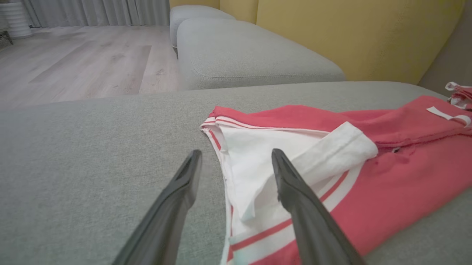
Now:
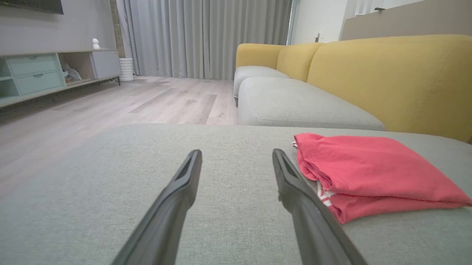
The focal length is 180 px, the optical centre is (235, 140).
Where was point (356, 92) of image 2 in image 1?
[312, 35]
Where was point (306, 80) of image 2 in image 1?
[255, 22]
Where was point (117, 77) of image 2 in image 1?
[4, 32]
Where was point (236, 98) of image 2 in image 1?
[175, 49]
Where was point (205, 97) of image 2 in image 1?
[137, 49]
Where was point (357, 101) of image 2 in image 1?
[314, 45]
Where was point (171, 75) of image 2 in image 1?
[86, 23]
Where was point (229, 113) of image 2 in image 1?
[169, 68]
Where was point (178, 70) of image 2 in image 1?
[95, 16]
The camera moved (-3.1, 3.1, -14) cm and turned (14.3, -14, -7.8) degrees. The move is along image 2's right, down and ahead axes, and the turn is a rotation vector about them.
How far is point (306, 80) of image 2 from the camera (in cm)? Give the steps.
In image 1: (255, 22)
Lens distortion: small
Without the rotation = (255, 22) rotated by (-14.3, 14, 7.8) degrees = (309, 79)
Parallax in x = 309 − 306 = 3 px, too small to triangulate
Depth ≈ 166.2 cm
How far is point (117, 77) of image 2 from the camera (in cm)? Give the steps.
In image 1: (4, 32)
Lens distortion: too large to triangulate
Depth ≈ 264.6 cm
